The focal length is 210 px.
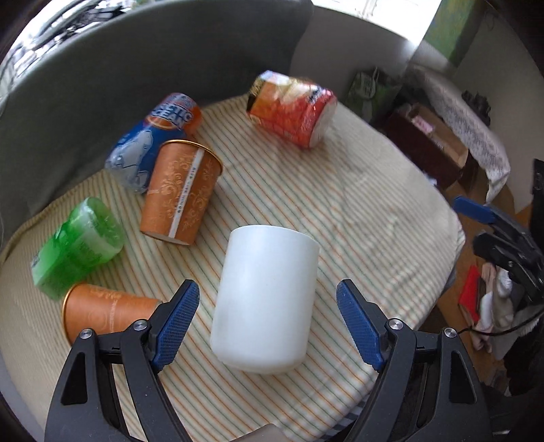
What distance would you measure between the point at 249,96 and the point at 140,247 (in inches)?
8.57

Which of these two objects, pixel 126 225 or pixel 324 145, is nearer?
pixel 126 225

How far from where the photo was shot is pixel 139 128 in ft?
0.587

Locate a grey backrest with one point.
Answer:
(136, 68)

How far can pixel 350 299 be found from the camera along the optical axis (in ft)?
0.311

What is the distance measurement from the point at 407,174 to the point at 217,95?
0.354m

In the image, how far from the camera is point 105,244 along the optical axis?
0.147 metres

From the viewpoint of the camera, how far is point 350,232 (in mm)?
222

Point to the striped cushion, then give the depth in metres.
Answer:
(357, 204), 0.241 metres

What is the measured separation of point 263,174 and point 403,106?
672 mm

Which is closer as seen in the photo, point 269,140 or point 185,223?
point 185,223

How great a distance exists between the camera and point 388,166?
0.272 m

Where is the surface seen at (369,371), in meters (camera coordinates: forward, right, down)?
(0.160, 0.105, 0.150)

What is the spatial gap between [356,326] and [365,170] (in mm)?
239

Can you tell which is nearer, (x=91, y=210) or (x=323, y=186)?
(x=91, y=210)

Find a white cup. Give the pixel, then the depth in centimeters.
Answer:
(265, 299), 12.1 centimeters

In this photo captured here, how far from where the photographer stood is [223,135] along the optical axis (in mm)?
265

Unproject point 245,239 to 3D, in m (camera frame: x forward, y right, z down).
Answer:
(0.140, -0.016, 0.009)

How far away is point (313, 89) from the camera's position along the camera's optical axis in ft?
0.669

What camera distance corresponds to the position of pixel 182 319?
0.289 ft
